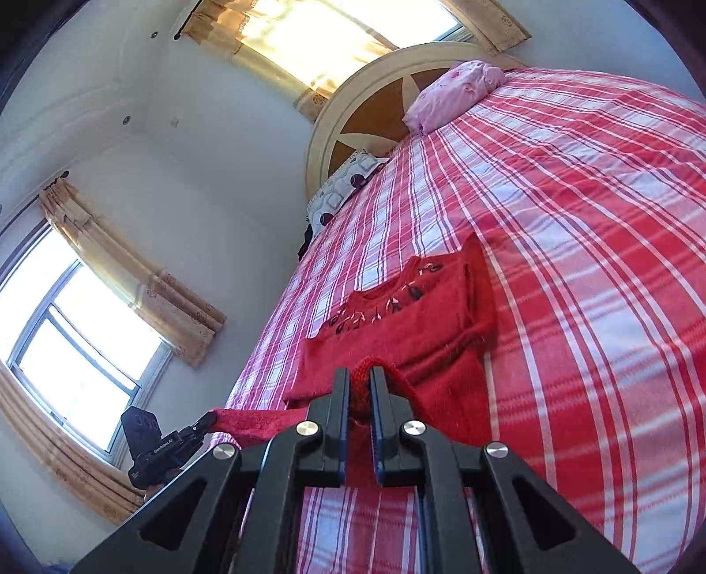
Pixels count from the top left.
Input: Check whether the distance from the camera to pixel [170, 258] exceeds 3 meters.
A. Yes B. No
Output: B
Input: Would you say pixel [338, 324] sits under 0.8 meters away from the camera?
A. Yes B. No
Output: A
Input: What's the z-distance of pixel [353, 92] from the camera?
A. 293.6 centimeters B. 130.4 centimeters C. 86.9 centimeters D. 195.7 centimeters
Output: B
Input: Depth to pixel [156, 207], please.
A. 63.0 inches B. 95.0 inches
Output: A
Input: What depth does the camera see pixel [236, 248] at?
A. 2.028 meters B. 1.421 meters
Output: A
